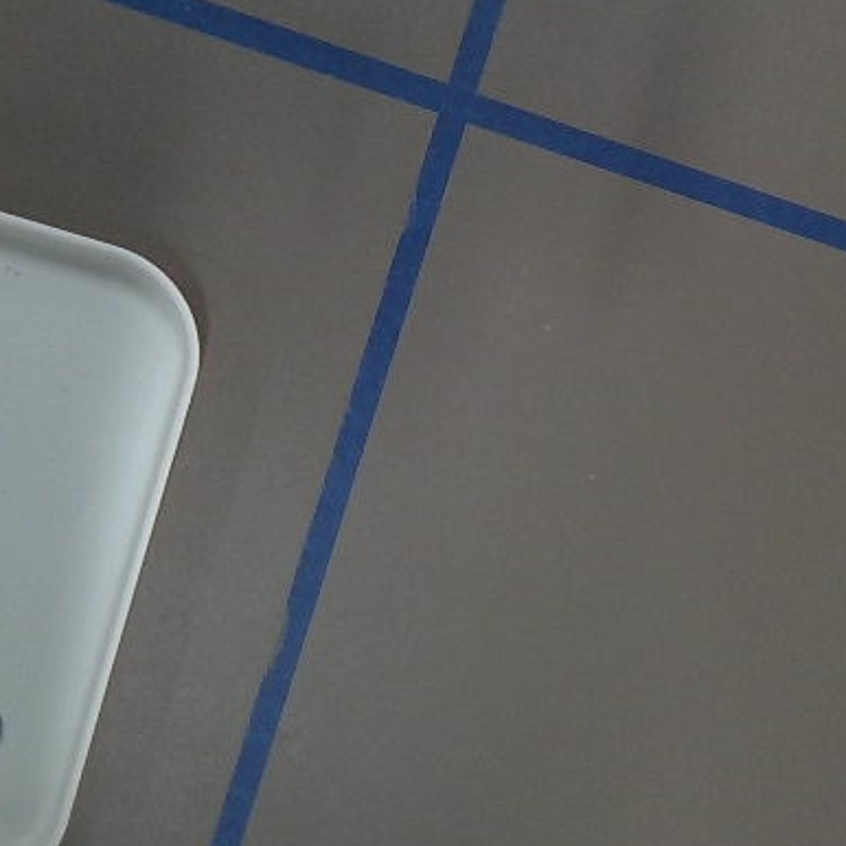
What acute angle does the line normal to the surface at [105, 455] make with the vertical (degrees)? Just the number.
0
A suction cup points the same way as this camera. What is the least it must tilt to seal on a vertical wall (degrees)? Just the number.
78
